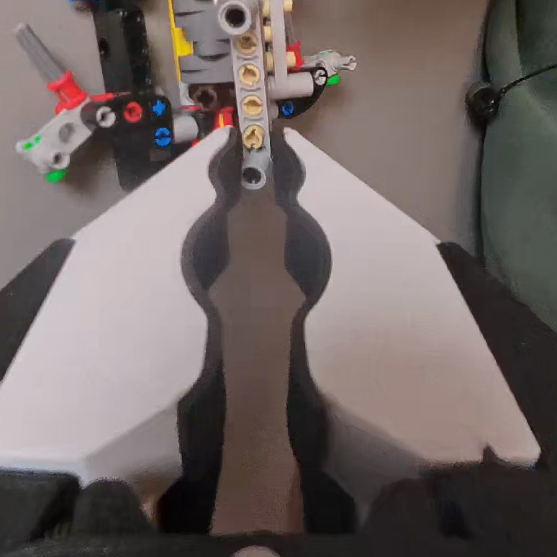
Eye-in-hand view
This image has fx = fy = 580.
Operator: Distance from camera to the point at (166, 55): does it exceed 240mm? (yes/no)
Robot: No
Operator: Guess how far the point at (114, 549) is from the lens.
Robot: About 57mm
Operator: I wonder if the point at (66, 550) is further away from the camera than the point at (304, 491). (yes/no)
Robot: No
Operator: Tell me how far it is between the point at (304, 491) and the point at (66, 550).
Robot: About 265mm
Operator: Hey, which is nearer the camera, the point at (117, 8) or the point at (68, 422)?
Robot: The point at (68, 422)
